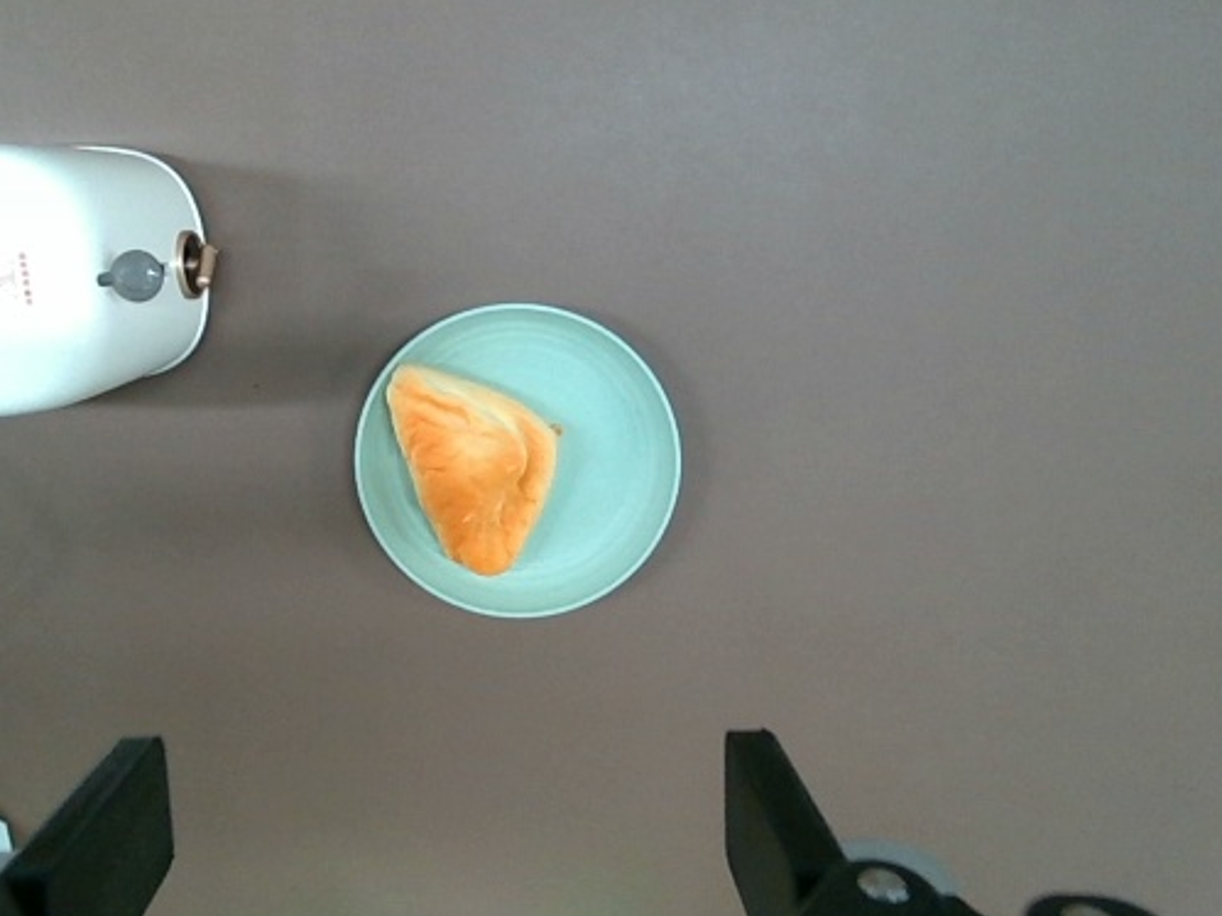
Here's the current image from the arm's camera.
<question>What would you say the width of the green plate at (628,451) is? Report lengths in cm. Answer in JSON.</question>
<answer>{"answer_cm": 20}</answer>
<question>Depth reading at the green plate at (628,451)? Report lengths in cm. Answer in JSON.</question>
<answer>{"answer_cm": 58}</answer>
